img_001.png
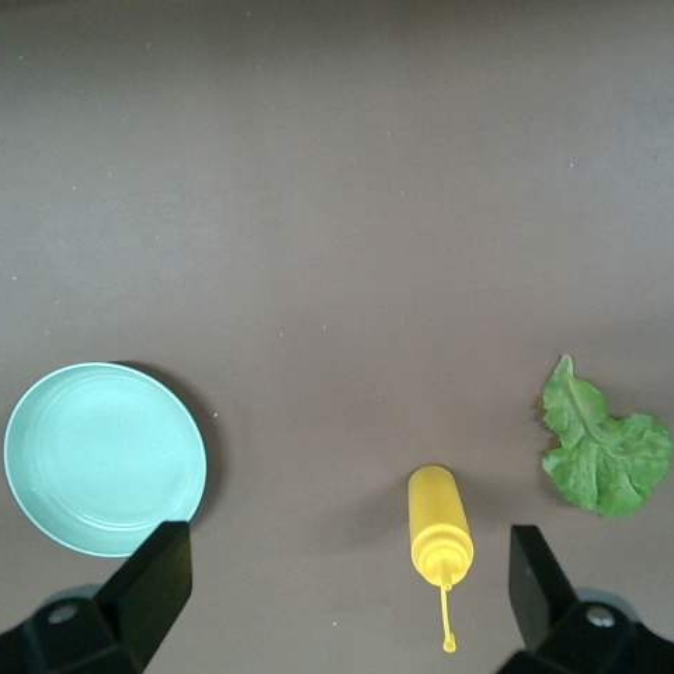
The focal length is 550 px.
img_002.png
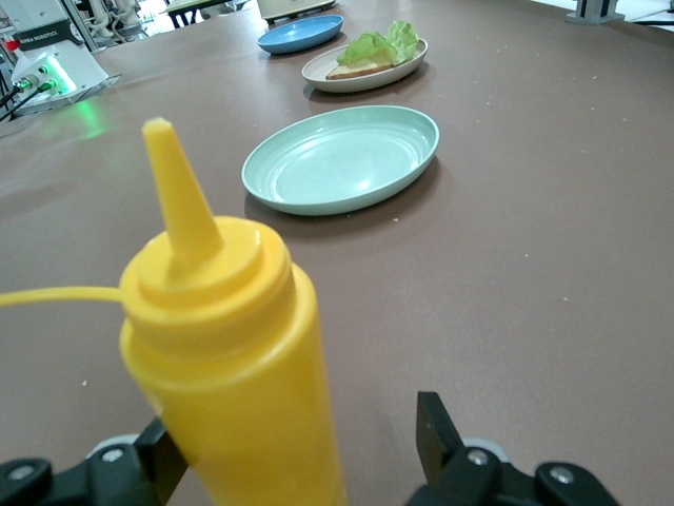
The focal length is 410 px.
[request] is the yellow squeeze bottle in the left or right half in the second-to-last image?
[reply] right
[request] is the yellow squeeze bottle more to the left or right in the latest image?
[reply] left
